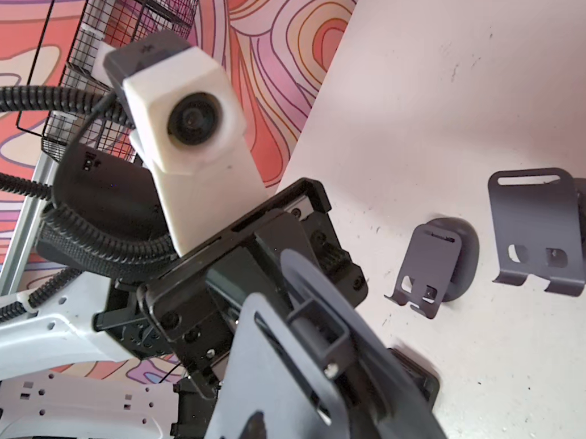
camera depth of the spot at pixel x=66, y=384: 17.0 in
closest between the spot at pixel x=224, y=129 and the spot at pixel x=574, y=277: the spot at pixel x=224, y=129
the spot at pixel x=502, y=251 camera range: 11.9 in
the spot at pixel x=48, y=31 compared to the spot at pixel x=570, y=136, nearer: the spot at pixel x=570, y=136
